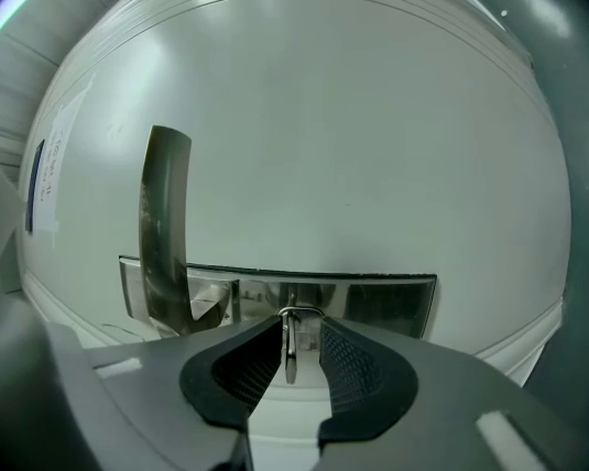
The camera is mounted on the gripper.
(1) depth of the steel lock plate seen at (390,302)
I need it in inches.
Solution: 4.6 inches
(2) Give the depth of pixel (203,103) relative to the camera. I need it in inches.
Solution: 4.7 inches
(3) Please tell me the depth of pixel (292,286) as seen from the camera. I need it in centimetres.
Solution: 12.2 centimetres
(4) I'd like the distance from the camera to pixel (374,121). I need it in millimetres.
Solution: 115 millimetres
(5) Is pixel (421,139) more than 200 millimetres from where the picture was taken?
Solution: no
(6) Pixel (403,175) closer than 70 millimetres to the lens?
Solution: no
